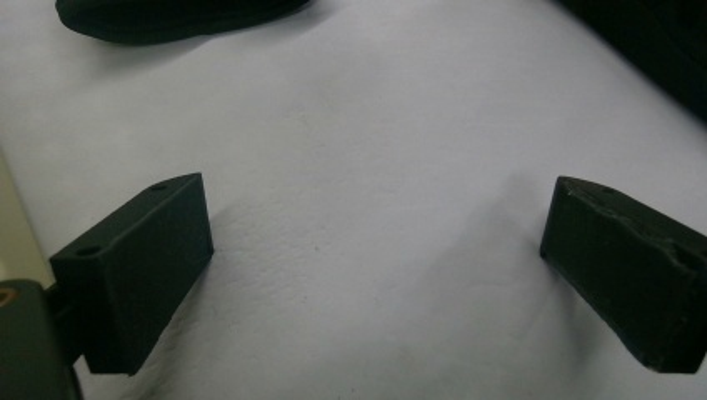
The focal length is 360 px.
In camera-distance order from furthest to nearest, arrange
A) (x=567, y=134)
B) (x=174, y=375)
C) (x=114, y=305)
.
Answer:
(x=567, y=134) > (x=174, y=375) > (x=114, y=305)

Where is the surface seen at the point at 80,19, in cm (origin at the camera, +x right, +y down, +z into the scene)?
(-9.2, -6.1, 12.1)

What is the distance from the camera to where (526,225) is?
0.10 metres

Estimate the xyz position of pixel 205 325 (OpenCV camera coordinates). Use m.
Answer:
(-0.037, 0.031, 0.089)

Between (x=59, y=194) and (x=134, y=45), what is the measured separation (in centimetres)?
5.8

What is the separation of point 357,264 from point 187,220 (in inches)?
1.70

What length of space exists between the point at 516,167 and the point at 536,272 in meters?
0.03

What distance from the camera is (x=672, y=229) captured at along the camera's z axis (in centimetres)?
6.2

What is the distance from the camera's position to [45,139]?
11.0cm

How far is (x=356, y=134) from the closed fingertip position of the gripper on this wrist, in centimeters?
1.7

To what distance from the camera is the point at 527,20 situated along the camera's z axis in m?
0.14

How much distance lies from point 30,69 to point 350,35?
11.0cm

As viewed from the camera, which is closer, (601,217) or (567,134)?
(601,217)

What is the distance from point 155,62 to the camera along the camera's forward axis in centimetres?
12.3

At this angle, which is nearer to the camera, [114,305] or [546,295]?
[114,305]

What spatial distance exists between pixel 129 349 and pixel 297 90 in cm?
8.7

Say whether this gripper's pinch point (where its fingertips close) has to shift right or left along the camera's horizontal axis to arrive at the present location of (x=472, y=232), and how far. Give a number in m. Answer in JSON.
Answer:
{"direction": "right", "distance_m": 0.028}

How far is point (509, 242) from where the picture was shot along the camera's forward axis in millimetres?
100

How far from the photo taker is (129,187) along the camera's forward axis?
0.343 ft

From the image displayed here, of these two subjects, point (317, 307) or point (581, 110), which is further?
point (581, 110)

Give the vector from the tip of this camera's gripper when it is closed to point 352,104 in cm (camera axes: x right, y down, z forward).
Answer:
(-0.5, -2.7, 1.0)

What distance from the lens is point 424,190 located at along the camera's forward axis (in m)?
0.11

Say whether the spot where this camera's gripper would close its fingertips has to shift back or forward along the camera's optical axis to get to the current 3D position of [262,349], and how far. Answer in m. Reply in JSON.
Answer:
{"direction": "back", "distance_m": 0.020}

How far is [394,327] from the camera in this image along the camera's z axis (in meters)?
0.09

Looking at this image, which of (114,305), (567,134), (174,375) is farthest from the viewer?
(567,134)

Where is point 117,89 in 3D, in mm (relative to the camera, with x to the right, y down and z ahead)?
(-78, -37, 119)

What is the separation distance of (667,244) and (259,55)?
0.12 m
